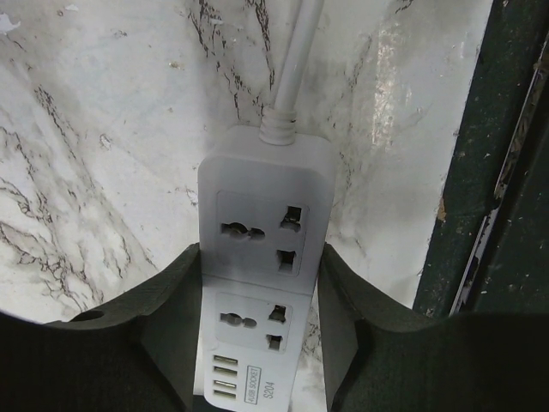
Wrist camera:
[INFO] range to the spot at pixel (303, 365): 220 mm
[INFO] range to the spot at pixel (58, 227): 173 mm
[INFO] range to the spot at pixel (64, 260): 185 mm
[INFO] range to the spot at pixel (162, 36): 124 mm
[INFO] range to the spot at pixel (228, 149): 112 mm
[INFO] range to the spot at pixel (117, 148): 149 mm
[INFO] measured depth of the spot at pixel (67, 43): 127 mm
